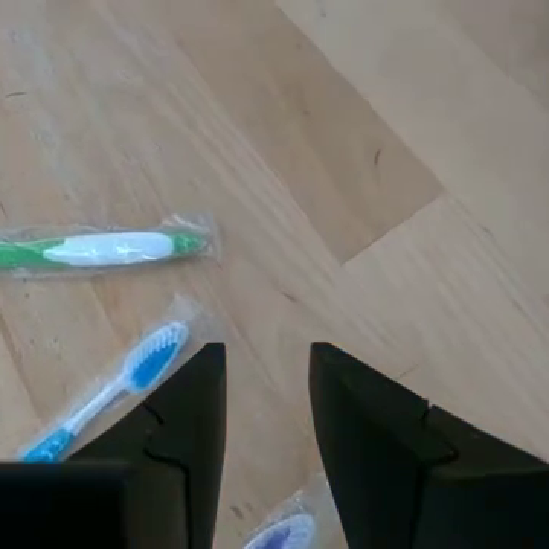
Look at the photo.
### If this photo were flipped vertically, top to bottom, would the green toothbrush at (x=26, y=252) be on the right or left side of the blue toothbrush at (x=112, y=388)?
left

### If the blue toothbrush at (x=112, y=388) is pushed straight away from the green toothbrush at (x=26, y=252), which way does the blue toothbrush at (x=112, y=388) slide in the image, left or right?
right

